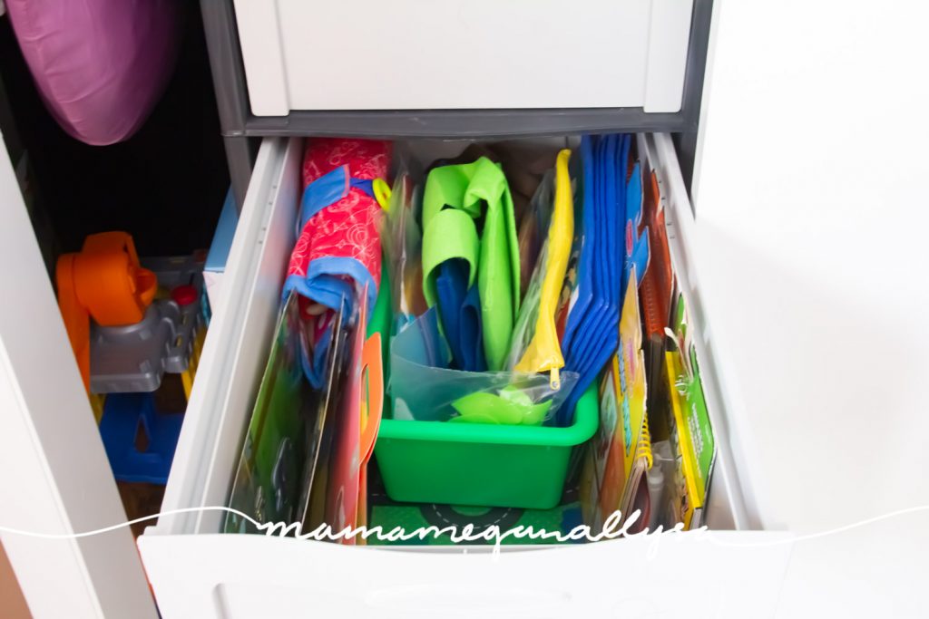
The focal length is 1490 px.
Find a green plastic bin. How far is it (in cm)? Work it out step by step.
Location: (474, 451)
Edge pixels: (382, 423), (564, 477)
Size in the image = sqrt((564 - 382)^2 + (477 - 423)^2) = 190 px
Physical size ≈ 16.3 cm
Distance = focal length * physical size / size in the image = 1490 * 16.3 / 190 = 127.8 cm
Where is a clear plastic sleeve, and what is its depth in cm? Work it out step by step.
Location: (463, 389)
Edge pixels: (390, 364), (555, 410)
Size in the image = sqrt((555 - 390)^2 + (410 - 364)^2) = 171 px
Physical size ≈ 14.4 cm
Distance = focal length * physical size / size in the image = 1490 * 14.4 / 171 = 125.5 cm
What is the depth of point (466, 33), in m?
1.216
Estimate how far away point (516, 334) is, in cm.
129.7
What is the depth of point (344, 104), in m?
1.261
